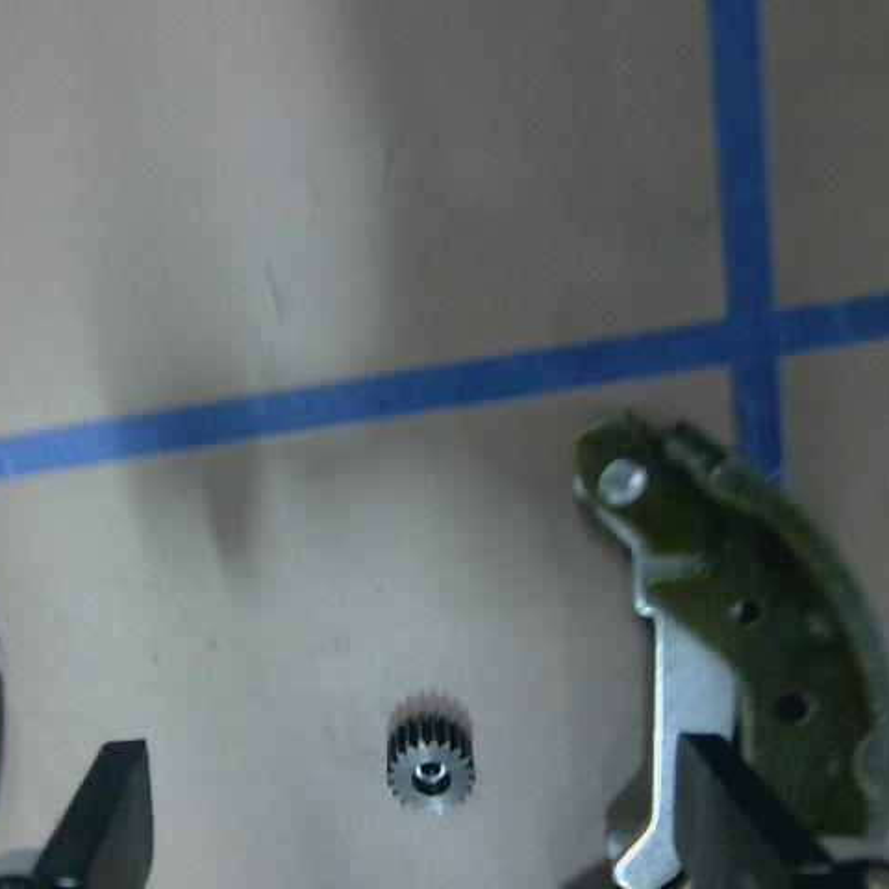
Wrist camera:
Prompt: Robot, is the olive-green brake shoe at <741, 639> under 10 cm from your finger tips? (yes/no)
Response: Yes.

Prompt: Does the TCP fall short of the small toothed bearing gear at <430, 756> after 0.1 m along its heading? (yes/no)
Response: No.

